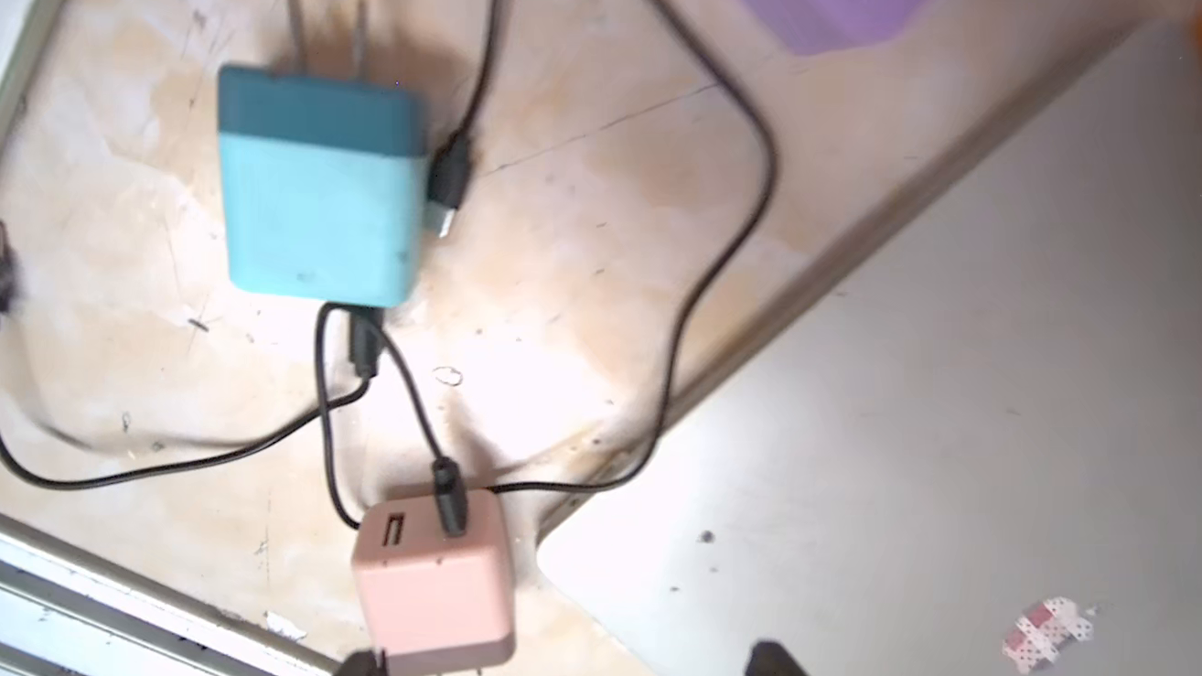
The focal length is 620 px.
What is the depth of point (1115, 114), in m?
0.155
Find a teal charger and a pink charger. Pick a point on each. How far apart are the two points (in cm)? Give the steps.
Teal charger: pixel (316, 192), depth ≈ 13.2 cm
Pink charger: pixel (435, 591), depth ≈ 16.4 cm
Offset across the image ≈ 9.4 cm
Depth offset = 16.4 - 13.2 = 3.2 cm
Total distance = sqrt(offset across the image^2 + depth offset^2) = sqrt(9.4^2 + 3.2^2) = 9.9 cm
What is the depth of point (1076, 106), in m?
0.153
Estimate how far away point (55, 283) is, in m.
0.161
